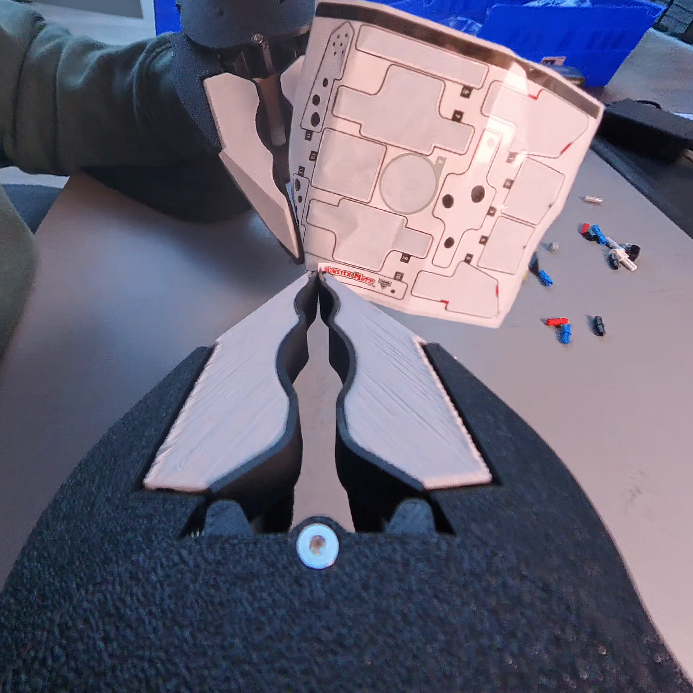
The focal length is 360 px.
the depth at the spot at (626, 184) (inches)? Looks like 15.9 inches.
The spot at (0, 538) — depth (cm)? Depth: 16.2 centimetres.
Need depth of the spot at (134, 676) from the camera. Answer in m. I'd estimate 0.043 metres.
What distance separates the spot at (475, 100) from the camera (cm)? It's roughly 12.6 centimetres from the lens.
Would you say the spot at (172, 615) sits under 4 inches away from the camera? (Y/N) Y
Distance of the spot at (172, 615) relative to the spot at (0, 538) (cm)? I'd say 18.5 centimetres.
